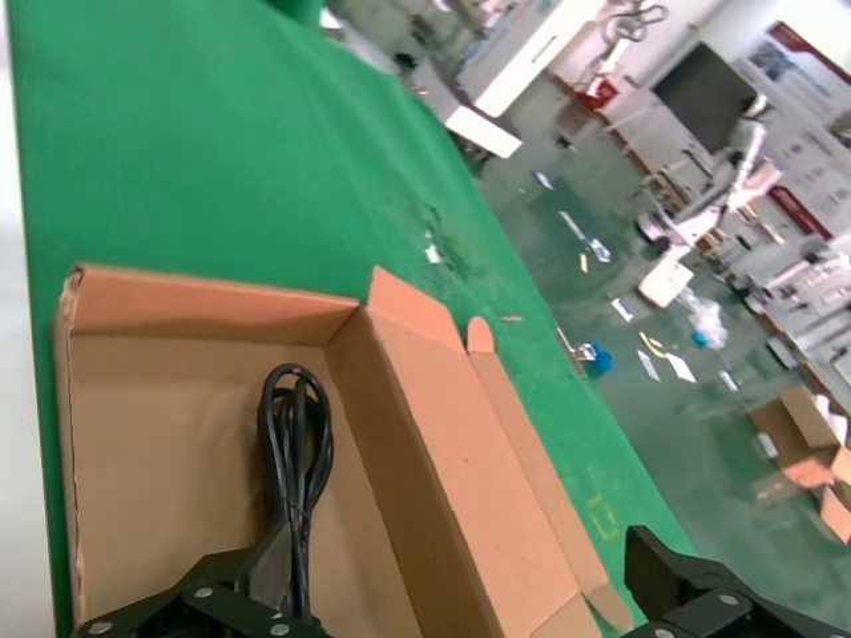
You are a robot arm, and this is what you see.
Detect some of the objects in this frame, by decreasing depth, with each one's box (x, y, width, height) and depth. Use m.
- black monitor screen: [653, 44, 102, 109]; 6.887 m
- clear plastic bag: [678, 287, 51, 63]; 4.745 m
- white paper sheet: [668, 354, 27, 29]; 3.491 m
- open cardboard box: [751, 385, 100, 104]; 3.383 m
- blue plastic object: [590, 342, 24, 33]; 2.542 m
- open cardboard box: [55, 267, 577, 371]; 0.313 m

